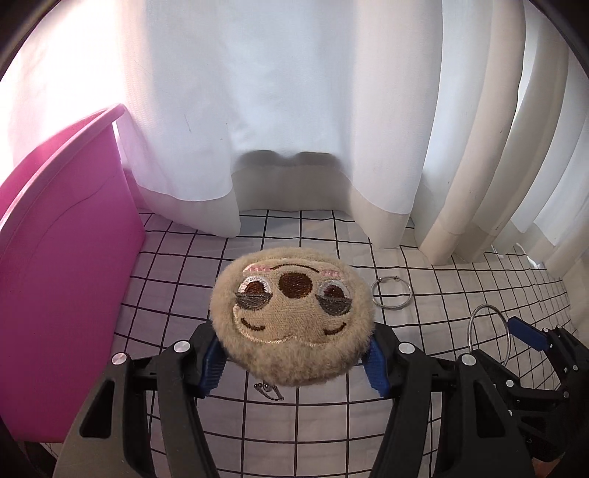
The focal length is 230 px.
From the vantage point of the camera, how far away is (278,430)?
14.3 centimetres

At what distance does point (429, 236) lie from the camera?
0.857 ft

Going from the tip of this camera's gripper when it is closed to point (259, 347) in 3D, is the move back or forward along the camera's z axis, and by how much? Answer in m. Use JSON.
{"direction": "back", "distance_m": 0.055}

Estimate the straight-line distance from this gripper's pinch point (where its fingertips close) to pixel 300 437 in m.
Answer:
0.12

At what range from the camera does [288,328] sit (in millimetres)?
79

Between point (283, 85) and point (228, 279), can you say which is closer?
point (228, 279)

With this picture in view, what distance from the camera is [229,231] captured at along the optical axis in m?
0.27

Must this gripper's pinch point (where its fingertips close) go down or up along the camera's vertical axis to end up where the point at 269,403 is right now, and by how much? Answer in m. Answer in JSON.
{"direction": "down", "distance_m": 0.099}

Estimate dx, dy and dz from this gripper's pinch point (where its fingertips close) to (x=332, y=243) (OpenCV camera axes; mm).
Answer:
(45, -38, 140)

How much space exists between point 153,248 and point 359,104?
28.3 cm

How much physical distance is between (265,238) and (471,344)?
29.0 centimetres

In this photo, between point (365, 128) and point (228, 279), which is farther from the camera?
point (365, 128)

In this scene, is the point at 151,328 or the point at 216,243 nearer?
the point at 151,328

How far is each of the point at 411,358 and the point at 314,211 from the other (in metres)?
0.26

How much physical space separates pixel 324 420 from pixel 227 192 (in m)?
0.26

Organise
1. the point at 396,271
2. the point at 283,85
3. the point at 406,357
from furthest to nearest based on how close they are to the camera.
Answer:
the point at 396,271
the point at 283,85
the point at 406,357

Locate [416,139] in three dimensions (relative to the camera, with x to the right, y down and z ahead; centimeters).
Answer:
(11.1, -9.8, 16.7)

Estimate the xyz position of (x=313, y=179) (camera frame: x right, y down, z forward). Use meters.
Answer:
(0.025, -0.091, 0.296)

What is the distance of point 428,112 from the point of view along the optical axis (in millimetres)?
144

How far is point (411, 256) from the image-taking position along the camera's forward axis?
0.879 ft

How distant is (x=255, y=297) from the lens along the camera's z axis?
0.282 feet

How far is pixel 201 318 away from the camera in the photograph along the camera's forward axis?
0.659ft

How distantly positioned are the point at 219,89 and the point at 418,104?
17.9 centimetres

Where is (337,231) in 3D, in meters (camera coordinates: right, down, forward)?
(0.054, -0.019, 0.283)

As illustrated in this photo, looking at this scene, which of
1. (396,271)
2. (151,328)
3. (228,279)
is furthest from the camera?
(396,271)

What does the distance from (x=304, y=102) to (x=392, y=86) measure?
115mm

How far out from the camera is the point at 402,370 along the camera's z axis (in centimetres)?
6.5
